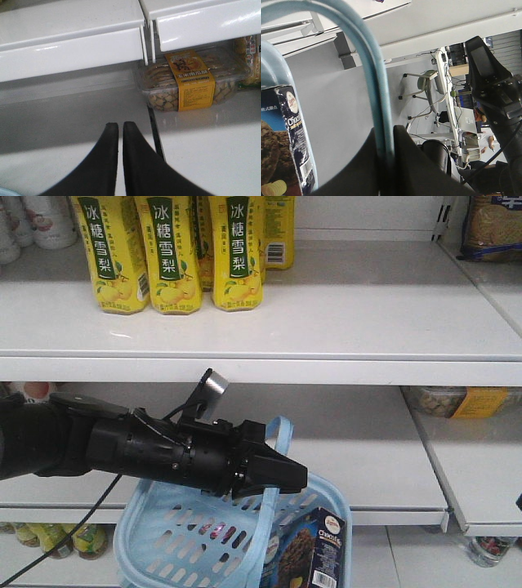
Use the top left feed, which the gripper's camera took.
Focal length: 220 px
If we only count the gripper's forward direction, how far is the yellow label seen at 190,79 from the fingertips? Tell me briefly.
12.9 inches in the pointing direction.
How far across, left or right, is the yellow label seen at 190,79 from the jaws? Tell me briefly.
Probably 6.0 inches to the right.
